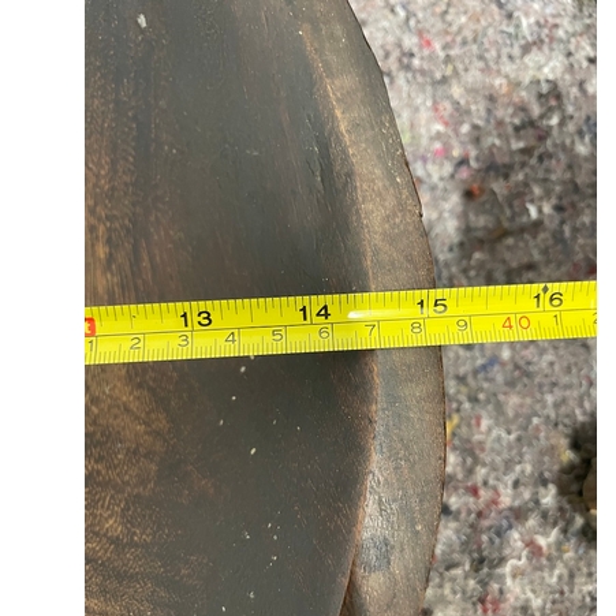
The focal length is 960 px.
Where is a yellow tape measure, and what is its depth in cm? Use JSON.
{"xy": [339, 323], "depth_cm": 20.6}
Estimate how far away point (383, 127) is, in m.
0.210
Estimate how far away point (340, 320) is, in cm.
20.6
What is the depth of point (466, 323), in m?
0.213
